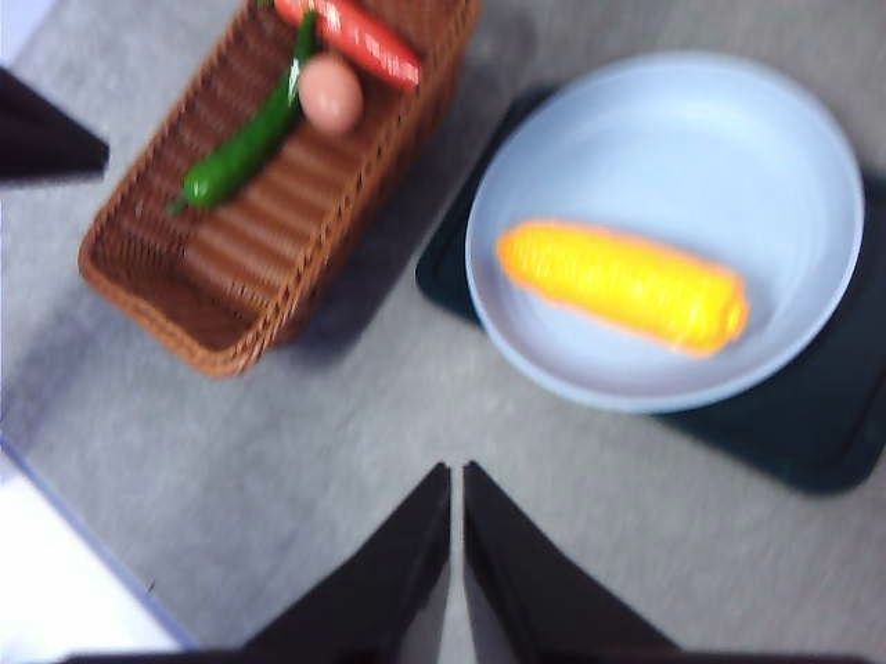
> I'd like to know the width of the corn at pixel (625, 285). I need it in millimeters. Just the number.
46
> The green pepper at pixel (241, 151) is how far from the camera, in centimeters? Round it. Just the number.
46
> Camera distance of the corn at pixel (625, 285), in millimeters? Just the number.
308
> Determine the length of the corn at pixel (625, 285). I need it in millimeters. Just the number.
132
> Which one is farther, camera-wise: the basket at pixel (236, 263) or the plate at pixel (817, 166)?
basket
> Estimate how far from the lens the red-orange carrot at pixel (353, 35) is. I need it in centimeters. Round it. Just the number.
43
